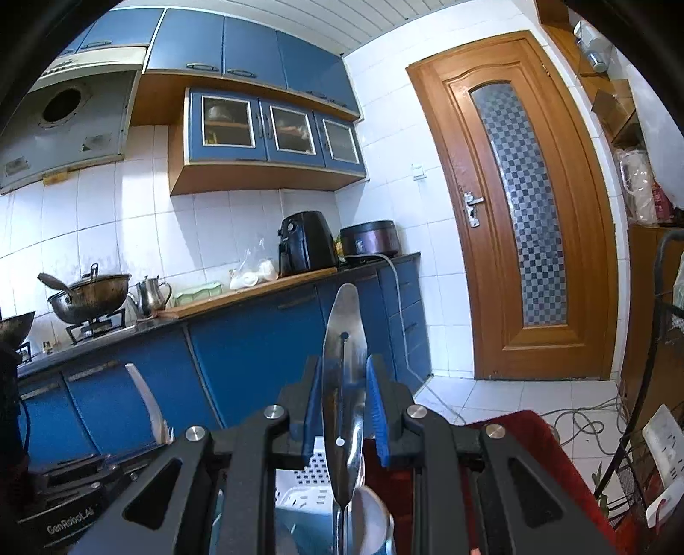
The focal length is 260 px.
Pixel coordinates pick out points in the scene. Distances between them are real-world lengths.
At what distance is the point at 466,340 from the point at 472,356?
0.105m

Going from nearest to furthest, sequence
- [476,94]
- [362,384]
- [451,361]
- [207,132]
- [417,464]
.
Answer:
[417,464] → [362,384] → [207,132] → [476,94] → [451,361]

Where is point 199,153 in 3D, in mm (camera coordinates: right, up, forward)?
(-541, 538, 773)

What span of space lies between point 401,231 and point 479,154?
0.653 m

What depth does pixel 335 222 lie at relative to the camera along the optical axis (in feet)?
5.685

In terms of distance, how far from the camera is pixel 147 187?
0.866 metres

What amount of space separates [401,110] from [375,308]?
118.3 cm

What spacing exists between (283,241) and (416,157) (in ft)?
2.896

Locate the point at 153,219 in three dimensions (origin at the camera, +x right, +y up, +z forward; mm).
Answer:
(-837, 342, 899)

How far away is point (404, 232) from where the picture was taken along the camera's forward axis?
148.0 cm

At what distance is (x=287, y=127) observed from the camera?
3.560 ft

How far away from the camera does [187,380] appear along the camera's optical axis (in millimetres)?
565

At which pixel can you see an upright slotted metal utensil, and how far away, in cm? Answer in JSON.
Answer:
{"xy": [344, 342], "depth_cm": 12.8}

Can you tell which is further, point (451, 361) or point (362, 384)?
point (451, 361)

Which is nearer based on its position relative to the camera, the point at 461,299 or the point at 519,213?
the point at 519,213

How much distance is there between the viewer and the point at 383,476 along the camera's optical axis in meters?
0.275

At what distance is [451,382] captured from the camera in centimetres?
141.3

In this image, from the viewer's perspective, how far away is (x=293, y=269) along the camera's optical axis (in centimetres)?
115.8
